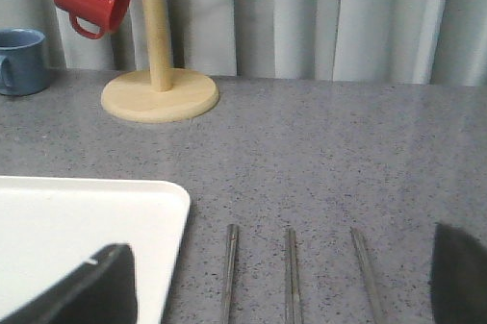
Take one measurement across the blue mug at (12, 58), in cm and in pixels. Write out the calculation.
Physical span ~ 9.0 cm
Endpoints: (10, 28), (16, 95)
Span in pixels = sqrt((16 - 10)**2 + (95 - 28)**2) = 67 px
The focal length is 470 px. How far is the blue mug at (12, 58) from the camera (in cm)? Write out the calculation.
Depth = focal length * physical span / span in pixels = 470 * 9.0 / 67 = 63.1 cm
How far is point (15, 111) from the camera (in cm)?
57.2
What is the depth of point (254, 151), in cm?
52.0
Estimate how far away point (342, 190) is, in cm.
46.4
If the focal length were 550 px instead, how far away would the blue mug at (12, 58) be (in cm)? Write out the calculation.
Depth = focal length * physical span / span in pixels = 550 * 9.0 / 67 = 73.9 cm
